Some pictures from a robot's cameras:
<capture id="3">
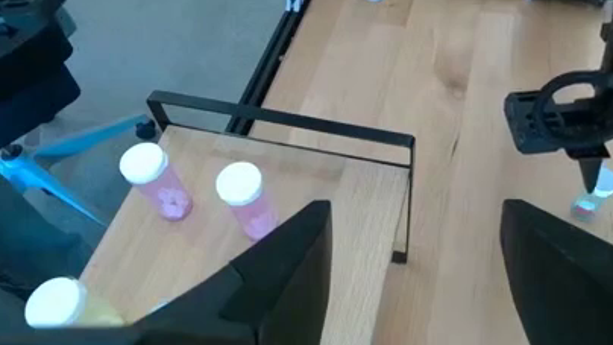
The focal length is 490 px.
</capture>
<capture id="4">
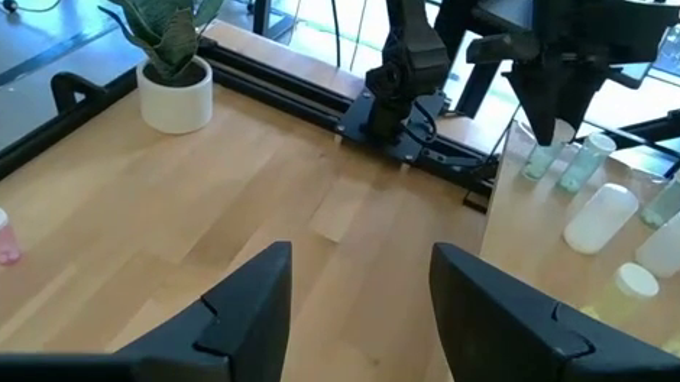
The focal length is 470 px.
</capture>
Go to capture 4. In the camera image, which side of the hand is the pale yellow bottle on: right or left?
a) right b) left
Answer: a
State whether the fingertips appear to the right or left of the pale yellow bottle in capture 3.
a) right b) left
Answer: a
